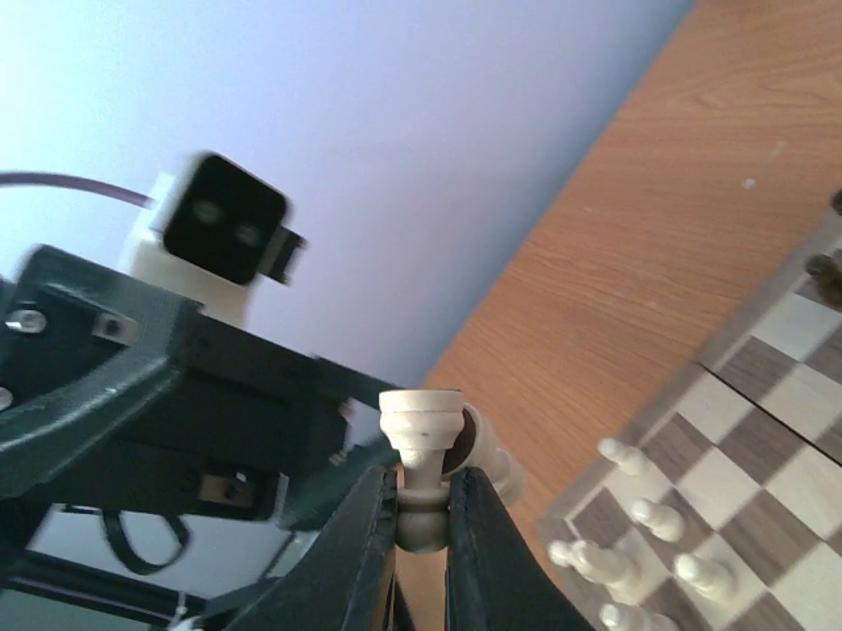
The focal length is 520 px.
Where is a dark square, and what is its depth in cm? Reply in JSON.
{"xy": [765, 533], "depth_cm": 22.4}
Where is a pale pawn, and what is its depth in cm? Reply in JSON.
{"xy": [708, 577], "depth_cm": 21.7}
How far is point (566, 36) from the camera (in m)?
0.581
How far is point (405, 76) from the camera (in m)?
0.548
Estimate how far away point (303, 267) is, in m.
0.578
